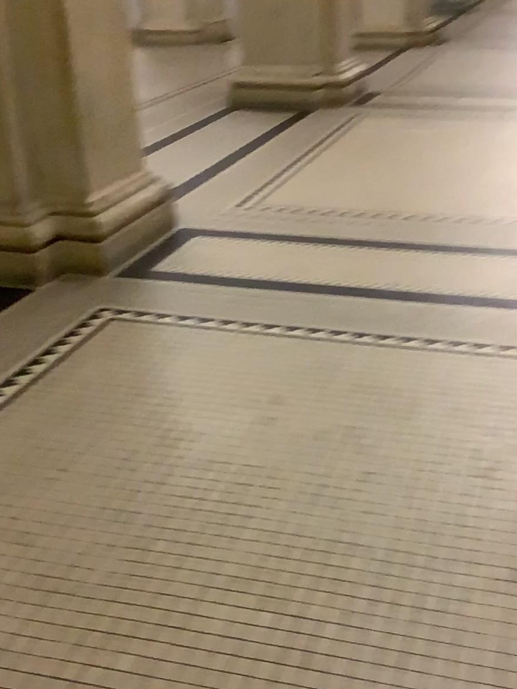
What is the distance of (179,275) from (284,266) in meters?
0.41

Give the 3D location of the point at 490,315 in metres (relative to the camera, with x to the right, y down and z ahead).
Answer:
(0.79, -0.10, 3.14)

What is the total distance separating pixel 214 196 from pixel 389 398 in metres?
2.24

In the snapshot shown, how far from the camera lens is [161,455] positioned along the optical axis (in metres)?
2.38

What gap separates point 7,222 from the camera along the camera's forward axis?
3.71 meters

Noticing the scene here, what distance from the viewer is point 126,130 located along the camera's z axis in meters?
3.78

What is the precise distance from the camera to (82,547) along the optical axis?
203 cm

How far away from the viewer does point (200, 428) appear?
8.22ft

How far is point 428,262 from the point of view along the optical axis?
366 cm

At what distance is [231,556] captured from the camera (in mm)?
1971

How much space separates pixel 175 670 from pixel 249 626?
173 mm

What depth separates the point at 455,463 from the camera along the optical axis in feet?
7.40

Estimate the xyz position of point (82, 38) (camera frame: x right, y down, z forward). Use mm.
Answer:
(-645, -1125, 3545)

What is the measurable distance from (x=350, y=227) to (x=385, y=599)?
2.53 metres

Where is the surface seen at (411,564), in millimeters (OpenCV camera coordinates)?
(319, 460, 1899)

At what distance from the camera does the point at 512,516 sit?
2.03 m
